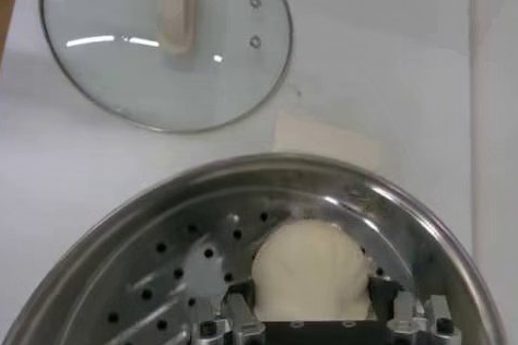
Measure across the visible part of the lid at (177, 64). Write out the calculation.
Real size ≈ 26.2 cm
Opposite edges: (59, 64), (286, 64)
Apparent size = 286 - 59 = 227 px
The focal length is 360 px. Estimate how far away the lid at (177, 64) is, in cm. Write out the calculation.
Depth = focal length × real size / apparent size = 360 × 26.2 / 227 = 41.6 cm
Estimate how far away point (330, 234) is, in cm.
23.1
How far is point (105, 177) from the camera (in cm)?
39.2
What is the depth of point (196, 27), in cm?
44.4
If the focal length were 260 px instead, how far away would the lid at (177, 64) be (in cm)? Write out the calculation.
Depth = focal length × real size / apparent size = 260 × 26.2 / 227 = 30.0 cm
